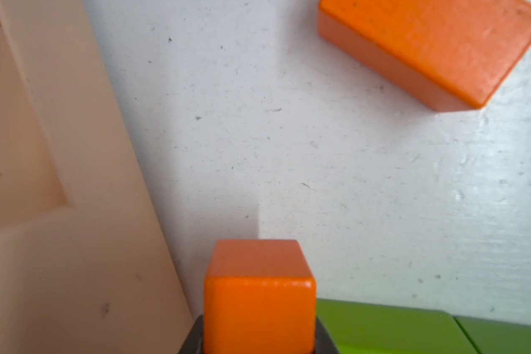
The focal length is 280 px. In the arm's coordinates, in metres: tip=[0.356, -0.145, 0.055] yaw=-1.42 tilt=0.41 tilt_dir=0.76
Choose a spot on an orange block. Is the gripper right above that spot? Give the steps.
Orange block: pixel (258, 318)
Going straight down, the gripper lands at: (255, 331)
Offset right in the image ≈ 0.006 m
Offset up in the image ≈ 0.018 m
Image right, in the arm's axes = (cos(yaw), sin(yaw)) = (cos(-1.42), sin(-1.42)) = (0.150, -0.989)
Image up, in the arm's axes = (-sin(yaw), cos(yaw)) = (0.989, 0.150)
Move = offset right * image right + offset up * image up = 0.006 * (0.150, -0.989) + 0.018 * (0.989, 0.150) = (0.019, -0.003) m
New position = tip + move = (0.356, -0.145) + (0.019, -0.003) = (0.375, -0.148) m
Distance to move = sqrt(0.019^2 + (-0.003)^2) = 0.019 m
Lined up (within 0.02 m)? 0.019 < 0.02, so yes
